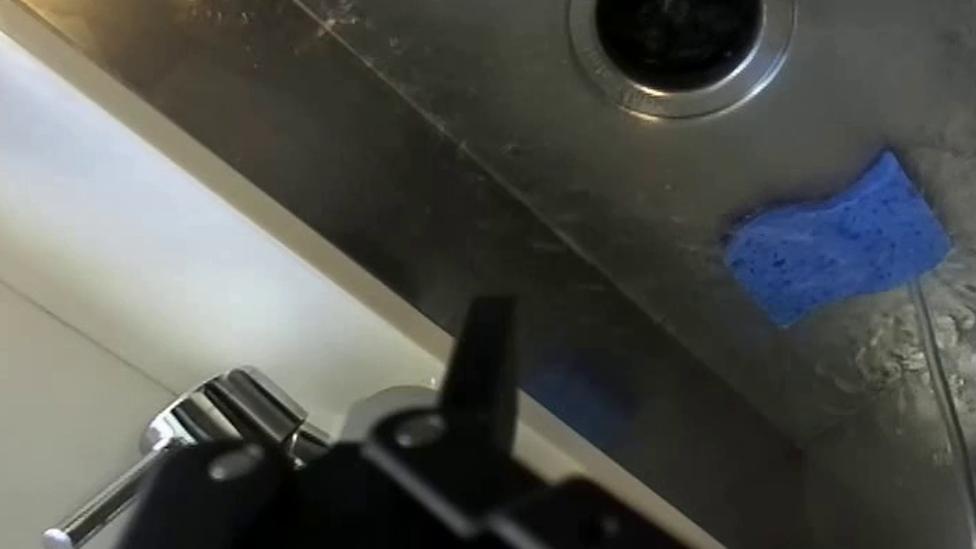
The true width of the blue sponge is 0.062 metres.
The estimated depth of the blue sponge from the camera is 0.581 metres.
The straight-line distance between the drain at (679,9) and the blue sponge at (838,243) is 0.164 metres.
